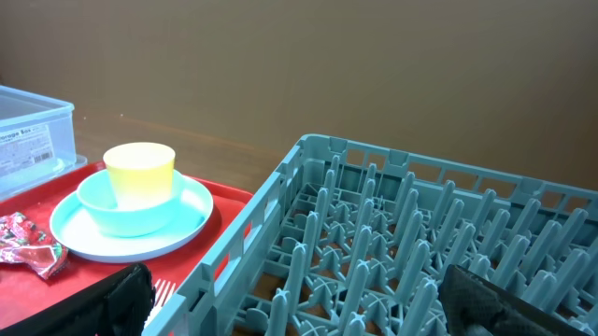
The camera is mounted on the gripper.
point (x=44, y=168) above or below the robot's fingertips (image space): above
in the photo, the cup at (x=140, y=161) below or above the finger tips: above
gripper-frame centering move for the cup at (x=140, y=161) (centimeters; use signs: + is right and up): -19, -7
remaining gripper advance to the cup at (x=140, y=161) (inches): 10
